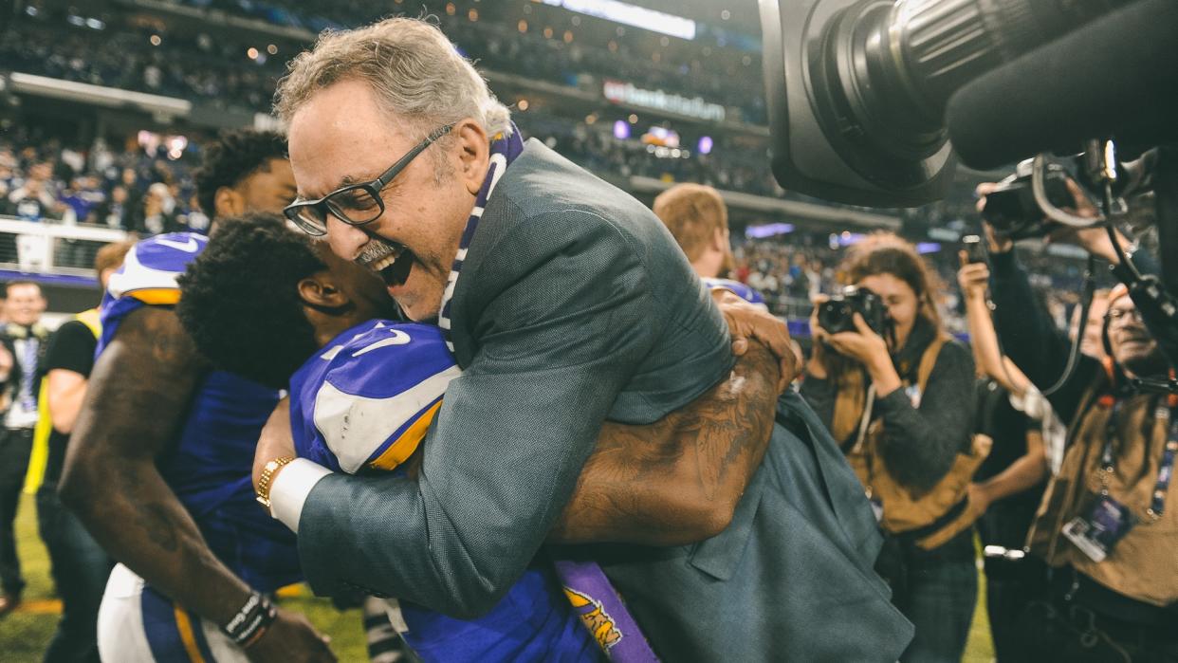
From where this photo was taken, how far away is point (x=915, y=481), in inches? Say it as you would aloud.
Answer:
sixty-nine inches
From where this photo was taken, how far away is the purple and white scarf at (x=492, y=178), in inches? Say it as you would aloud.
Answer:
thirty-seven inches
From where this photo was taken, how far away is the dslr camera at (x=1022, y=203), in inches? Say it as you would aloud.
Answer:
fifty-three inches
From where this photo was taken, how far away is the man's eyeglasses at (x=354, y=196), in inches? Say it as you would aloud.
Answer:
thirty-six inches
From where this photo was taken, how far away is point (x=803, y=74), in inches? Say it as you would aloud.
Answer:
thirty-eight inches
From where this photo was taken, how far away is point (x=118, y=492), in inches? Say it as you would aloud.
Answer:
forty-four inches
How far does the dslr camera at (x=1022, y=203) sit from point (x=803, y=74), in inches? Say it as you would aloud.
Answer:
twenty-three inches
